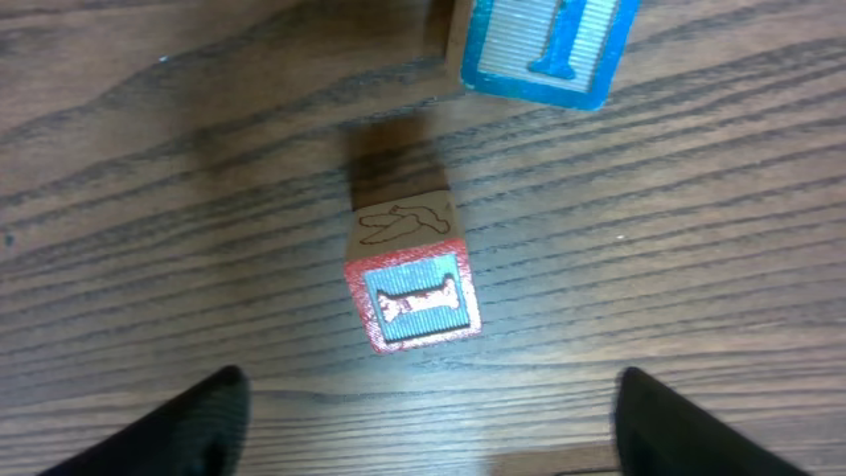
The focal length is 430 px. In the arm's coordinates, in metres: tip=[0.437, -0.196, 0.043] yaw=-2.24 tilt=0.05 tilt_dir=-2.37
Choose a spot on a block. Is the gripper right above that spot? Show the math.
Block: pixel (406, 269)
Where the gripper would land: (417, 335)
Error right in the image ≈ -0.003 m
Error up in the image ≈ 0.020 m
Image right, in the arm's axes = (cos(yaw), sin(yaw)) = (cos(-2.24), sin(-2.24)) = (-0.620, -0.784)
Image up, in the arm's axes = (-sin(yaw), cos(yaw)) = (0.784, -0.620)
Move = error right × image right + error up × image up = -0.003 × (-0.620, -0.784) + 0.020 × (0.784, -0.620) = (0.018, -0.010) m
Goal = tip + move = (0.437, -0.196) + (0.018, -0.010) = (0.455, -0.206) m
Length of the move = √(0.018² + (-0.010)²) = 0.021 m
Lined up (within 0.02 m)? 0.021 ≥ 0.02, so no
